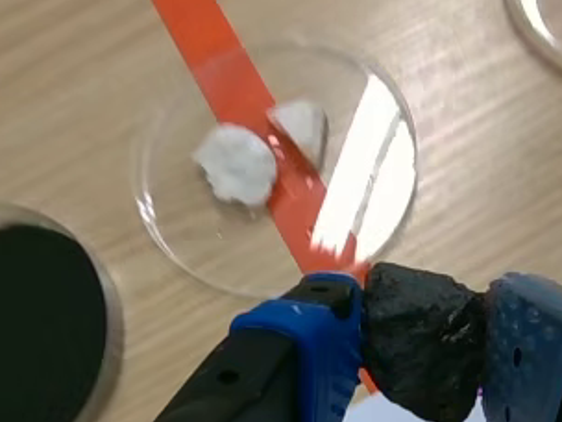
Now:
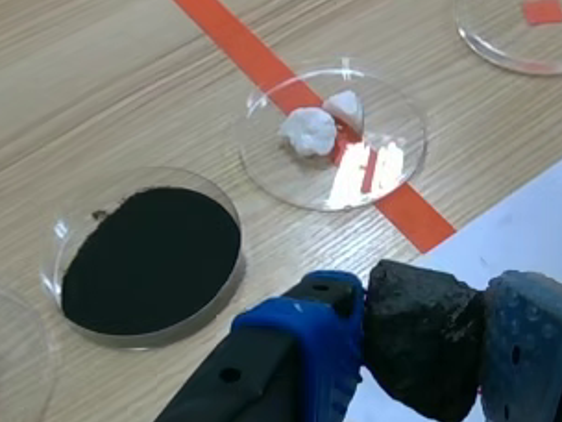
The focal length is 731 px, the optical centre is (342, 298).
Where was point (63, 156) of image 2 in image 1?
out of view
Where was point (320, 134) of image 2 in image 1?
[249, 175]
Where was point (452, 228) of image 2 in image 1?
hidden
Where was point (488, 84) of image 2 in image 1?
[531, 97]
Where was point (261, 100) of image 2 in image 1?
[182, 88]
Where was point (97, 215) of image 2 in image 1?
out of view
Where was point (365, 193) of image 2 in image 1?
hidden
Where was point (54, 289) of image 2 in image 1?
out of view
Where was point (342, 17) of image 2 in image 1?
out of view
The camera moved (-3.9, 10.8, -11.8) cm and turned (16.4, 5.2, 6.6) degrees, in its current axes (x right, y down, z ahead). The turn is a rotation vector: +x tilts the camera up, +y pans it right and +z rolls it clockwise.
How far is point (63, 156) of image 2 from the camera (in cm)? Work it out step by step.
In image 1: out of view, so can't triangulate
Depth ≈ 35.7 cm
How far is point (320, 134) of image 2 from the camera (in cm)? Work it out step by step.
In image 1: (249, 175)
Lens distortion: small
Corrected for the turn = (249, 175) rotated by (-16.4, -5.2, -6.6) degrees = (179, 401)
Disparity in y = 401 - 134 = 267 px
Pixels from centre = 401 - 298 = 103 px
Depth = (focal length · move down - pixels from centre · move ahead) / disparity = (731 · 10.8 - 103 · (-11.8)) / 267 = (7894.8 - (-1215.4)) / 267 = 9110.2 / 267 = 34.1 cm
